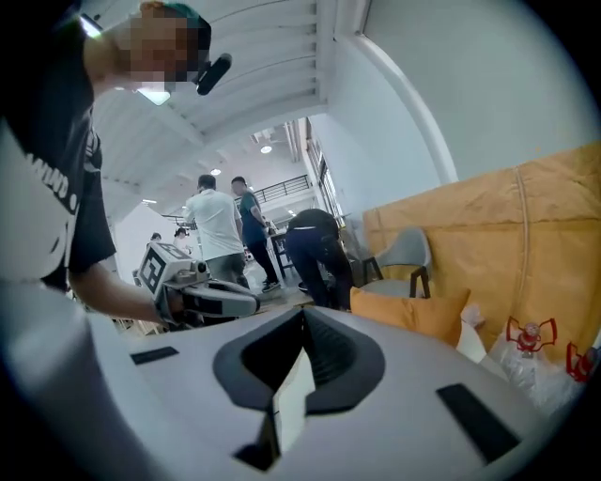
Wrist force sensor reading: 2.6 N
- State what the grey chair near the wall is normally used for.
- Sitting on
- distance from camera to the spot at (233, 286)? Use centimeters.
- Measured from the camera, the spot at (233, 286) is 21.9 centimeters away.
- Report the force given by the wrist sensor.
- 2.6 N
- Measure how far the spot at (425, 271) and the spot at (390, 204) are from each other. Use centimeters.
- The actual distance between the spot at (425, 271) and the spot at (390, 204) is close to 71.6 centimeters.
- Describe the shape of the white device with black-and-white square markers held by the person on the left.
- The part carrying the markers is boxy, like a cube.
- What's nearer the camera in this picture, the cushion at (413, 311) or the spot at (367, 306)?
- Measured from the camera, the closer of the cushion at (413, 311) and the spot at (367, 306) is the cushion at (413, 311).
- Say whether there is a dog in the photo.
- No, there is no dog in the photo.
